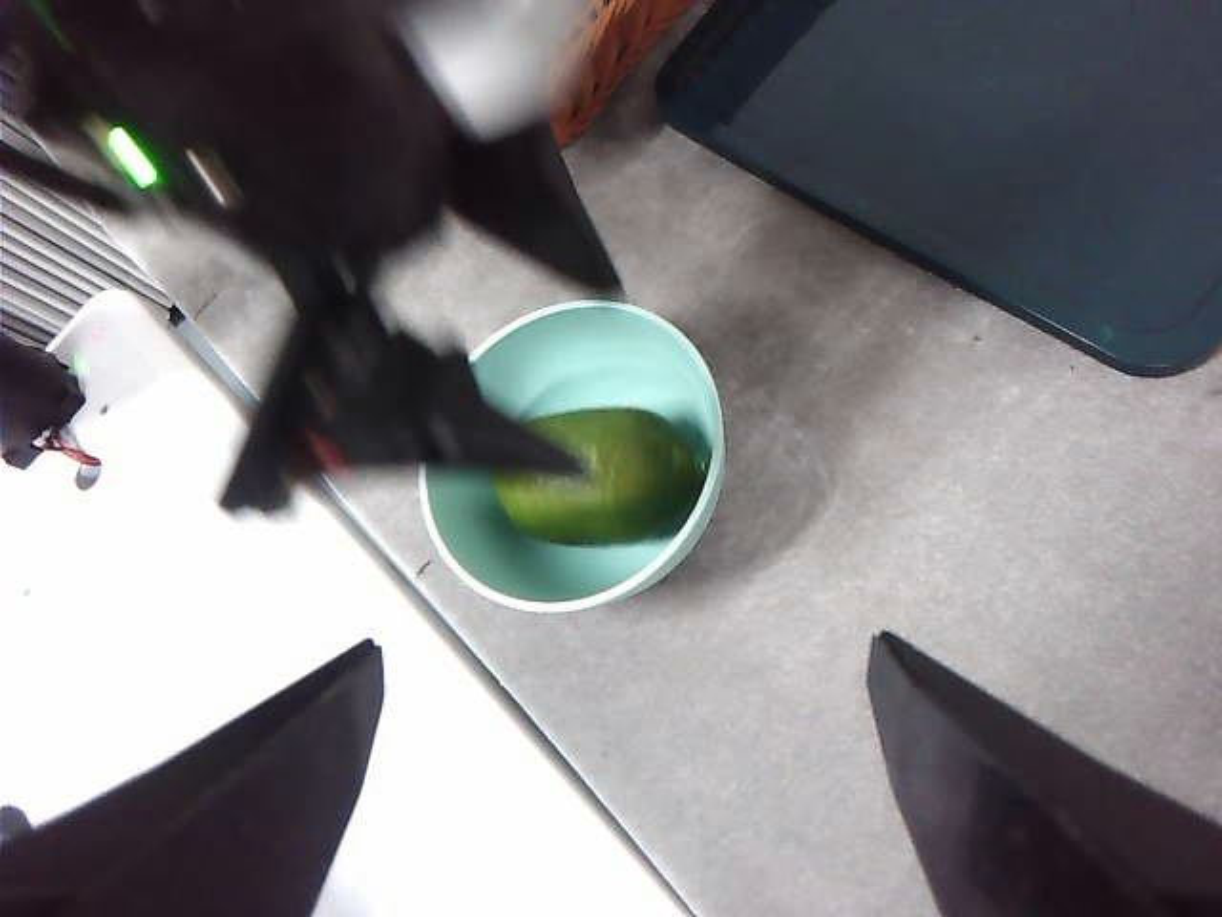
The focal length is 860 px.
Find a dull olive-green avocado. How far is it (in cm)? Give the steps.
Location: (638, 488)
Opposite edges: (600, 409), (600, 543)
Size in pixels = 543 - 409 = 134 px
True size ≈ 5.0 cm
Depth = focal length · true size / size in pixels = 860 · 5.0 / 134 = 32.1 cm
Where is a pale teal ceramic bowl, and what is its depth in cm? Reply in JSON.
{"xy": [575, 354], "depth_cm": 35.3}
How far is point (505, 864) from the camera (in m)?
0.33
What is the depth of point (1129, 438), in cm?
30.0
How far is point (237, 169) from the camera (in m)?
0.17
